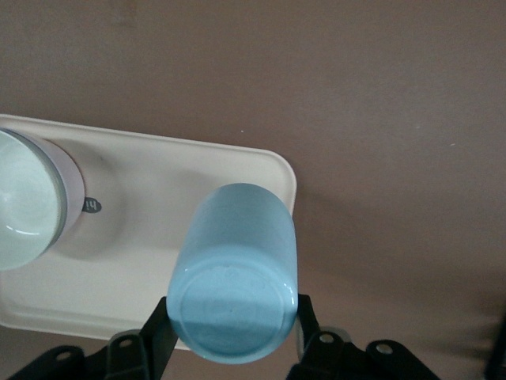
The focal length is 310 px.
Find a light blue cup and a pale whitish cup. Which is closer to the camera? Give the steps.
Light blue cup: pixel (232, 294), depth ≈ 12.4 cm
Pale whitish cup: pixel (32, 173), depth ≈ 27.7 cm
Depths: 12.4 < 27.7
Answer: light blue cup
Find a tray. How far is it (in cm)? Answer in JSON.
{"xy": [99, 283], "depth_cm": 31.9}
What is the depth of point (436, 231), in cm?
30.5
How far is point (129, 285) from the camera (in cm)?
31.9
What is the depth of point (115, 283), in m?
0.318
